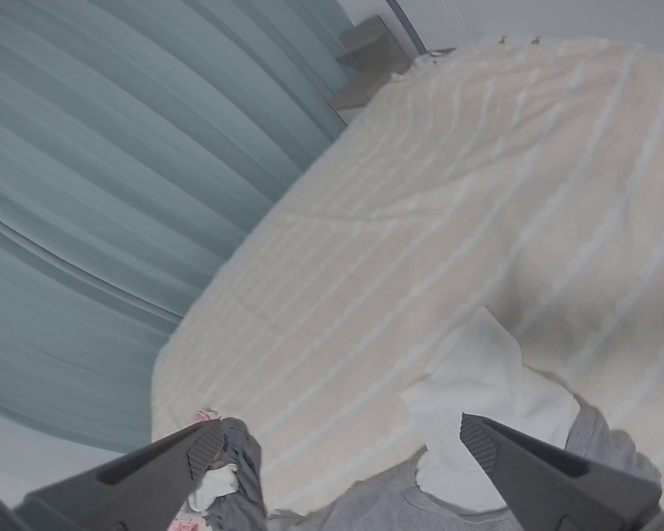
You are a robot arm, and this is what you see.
Operator: Of the spot at (478, 221) and the spot at (296, 170), which sits deeper in the scene? Tell me briefly.
Robot: Probably the spot at (296, 170).
Operator: Of the spot at (265, 359) and the spot at (360, 141), which sits deeper in the scene? Tell me briefly.
Robot: Probably the spot at (360, 141).
Operator: Of the spot at (361, 356) and the spot at (372, 404), which sits deeper in the scene? Tell me briefly.
Robot: Probably the spot at (361, 356).
